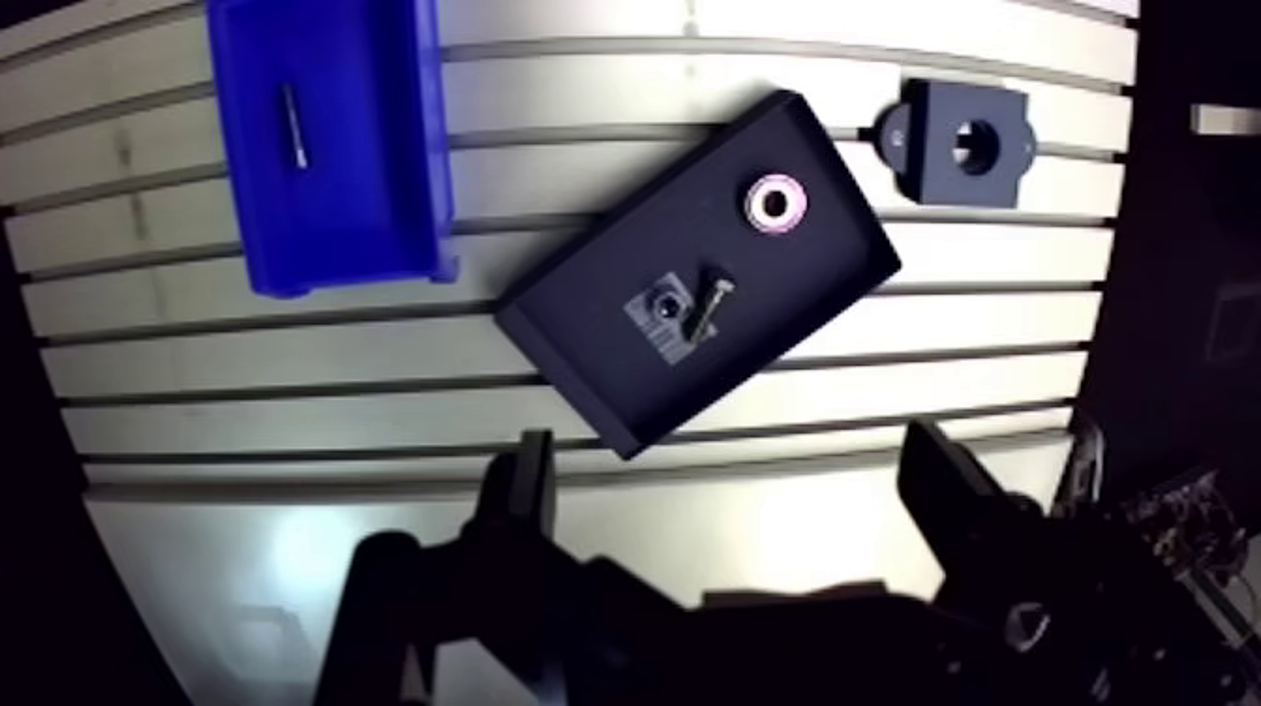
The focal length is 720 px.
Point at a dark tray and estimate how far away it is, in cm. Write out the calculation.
Location: (637, 385)
Edges: (556, 385), (847, 170)
Size in the image = sqrt((847 - 556)^2 + (385 - 170)^2) = 362 px
Physical size ≈ 21.0 cm
Distance = focal length * physical size / size in the image = 720 * 21.0 / 362 = 41.8 cm
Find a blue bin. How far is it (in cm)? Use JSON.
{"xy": [325, 62], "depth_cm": 35.0}
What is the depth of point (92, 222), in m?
0.374
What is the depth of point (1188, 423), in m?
1.752
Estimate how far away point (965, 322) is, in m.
0.454
